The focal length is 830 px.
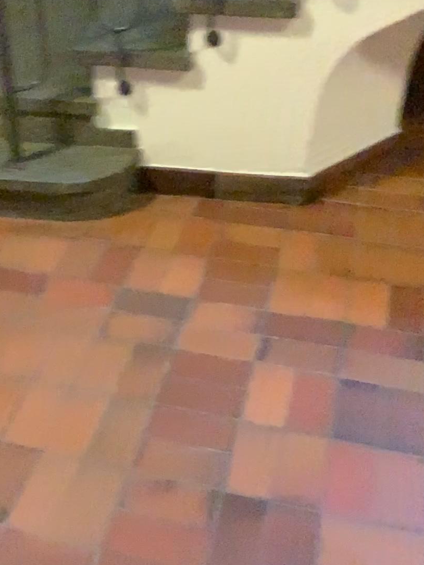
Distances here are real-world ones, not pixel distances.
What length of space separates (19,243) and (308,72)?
0.99 m

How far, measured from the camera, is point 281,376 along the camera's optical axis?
6.64ft

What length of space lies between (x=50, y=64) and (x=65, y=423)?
138 cm

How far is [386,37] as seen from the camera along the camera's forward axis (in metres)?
2.52

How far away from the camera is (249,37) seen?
93.0 inches

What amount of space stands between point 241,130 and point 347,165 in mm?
484

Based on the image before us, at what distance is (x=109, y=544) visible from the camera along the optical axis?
1.63 m

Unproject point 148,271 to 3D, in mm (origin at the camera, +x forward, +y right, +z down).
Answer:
(2350, -182, -32)

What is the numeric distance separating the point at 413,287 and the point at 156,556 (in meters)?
1.10

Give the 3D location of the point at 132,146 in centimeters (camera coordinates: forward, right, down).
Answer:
(259, -25, -43)

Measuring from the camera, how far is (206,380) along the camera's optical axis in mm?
2008

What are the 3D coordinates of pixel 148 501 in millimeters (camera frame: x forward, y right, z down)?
(1713, -132, 451)

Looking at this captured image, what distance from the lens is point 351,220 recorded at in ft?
8.50

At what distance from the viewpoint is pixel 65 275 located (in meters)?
2.33

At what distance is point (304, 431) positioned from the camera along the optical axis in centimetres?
188

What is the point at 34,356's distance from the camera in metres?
2.05
